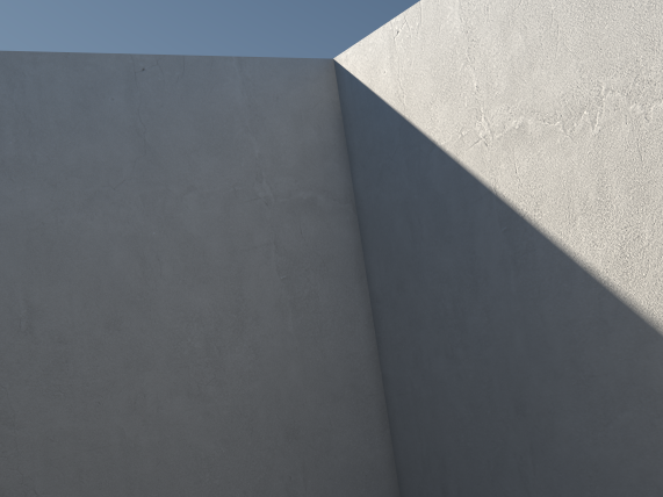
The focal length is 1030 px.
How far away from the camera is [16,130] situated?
17.2 ft

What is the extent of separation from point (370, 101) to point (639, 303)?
2.25 metres

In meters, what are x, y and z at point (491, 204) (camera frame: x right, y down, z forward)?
(0.77, -0.21, 4.95)

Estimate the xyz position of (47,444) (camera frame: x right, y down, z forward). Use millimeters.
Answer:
(-1377, 952, 5041)

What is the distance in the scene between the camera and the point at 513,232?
4818 millimetres

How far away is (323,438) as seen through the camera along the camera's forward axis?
5.73 meters

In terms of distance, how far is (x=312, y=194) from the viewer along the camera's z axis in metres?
5.95

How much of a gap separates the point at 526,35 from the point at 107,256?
92.6 inches

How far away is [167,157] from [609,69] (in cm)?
244

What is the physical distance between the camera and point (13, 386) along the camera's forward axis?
5017 millimetres

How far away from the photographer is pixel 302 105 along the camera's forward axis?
602cm

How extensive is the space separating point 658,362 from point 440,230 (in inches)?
62.4

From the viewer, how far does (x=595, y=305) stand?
4367 millimetres

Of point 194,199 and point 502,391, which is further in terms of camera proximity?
point 194,199

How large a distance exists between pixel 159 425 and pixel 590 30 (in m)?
2.86

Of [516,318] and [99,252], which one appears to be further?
[99,252]

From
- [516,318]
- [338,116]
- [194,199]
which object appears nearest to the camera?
[516,318]

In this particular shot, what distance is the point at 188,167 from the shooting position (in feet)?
18.5

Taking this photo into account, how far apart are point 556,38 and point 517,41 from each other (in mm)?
267

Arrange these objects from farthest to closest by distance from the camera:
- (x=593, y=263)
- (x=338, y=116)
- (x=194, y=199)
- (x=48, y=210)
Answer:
(x=338, y=116), (x=194, y=199), (x=48, y=210), (x=593, y=263)

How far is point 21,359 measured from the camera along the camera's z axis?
5054 mm

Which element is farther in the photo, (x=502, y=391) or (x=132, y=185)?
(x=132, y=185)

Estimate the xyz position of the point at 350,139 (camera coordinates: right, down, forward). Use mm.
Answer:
(112, -631, 6071)
